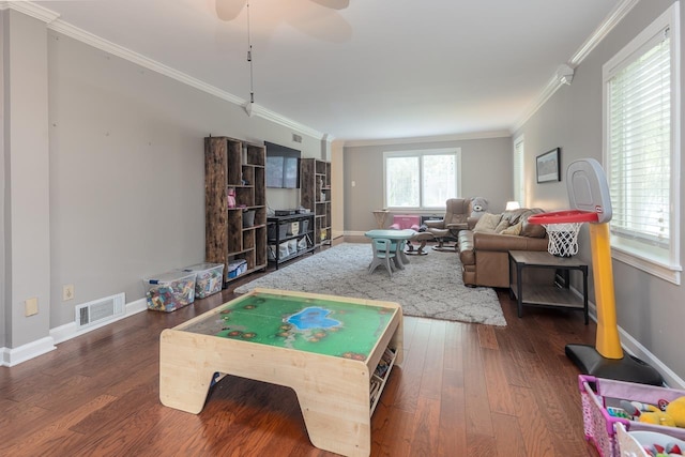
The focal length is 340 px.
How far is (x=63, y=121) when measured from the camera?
2.61 meters

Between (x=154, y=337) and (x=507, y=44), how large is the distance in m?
3.95

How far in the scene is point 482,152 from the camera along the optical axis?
7703 millimetres

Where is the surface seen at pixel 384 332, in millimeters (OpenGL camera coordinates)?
(220, -540, -1756)

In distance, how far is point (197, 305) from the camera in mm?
3441

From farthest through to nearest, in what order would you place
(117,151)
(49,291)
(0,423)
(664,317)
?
(117,151) > (49,291) > (664,317) > (0,423)

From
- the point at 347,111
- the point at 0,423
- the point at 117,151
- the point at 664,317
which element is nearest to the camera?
the point at 0,423

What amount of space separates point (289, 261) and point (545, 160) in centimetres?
402

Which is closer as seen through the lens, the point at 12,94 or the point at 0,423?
the point at 0,423

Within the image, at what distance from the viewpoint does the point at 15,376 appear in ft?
6.83

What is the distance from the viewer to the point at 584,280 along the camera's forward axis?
109 inches

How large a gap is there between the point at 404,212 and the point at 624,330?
6.04 metres

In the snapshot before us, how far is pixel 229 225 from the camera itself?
436 cm

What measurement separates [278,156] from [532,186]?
4.13 metres

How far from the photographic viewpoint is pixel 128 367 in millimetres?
2178

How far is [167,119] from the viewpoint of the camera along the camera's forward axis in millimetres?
3562

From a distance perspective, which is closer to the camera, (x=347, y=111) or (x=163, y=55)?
(x=163, y=55)

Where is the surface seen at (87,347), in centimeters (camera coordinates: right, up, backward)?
(-188, -88, -249)

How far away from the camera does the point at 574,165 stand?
6.78 ft

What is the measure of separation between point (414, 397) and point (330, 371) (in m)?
0.69

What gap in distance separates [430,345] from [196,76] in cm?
364

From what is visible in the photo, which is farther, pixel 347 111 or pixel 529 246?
pixel 347 111

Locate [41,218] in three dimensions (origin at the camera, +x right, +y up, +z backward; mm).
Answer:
(-2142, 68, -2400)
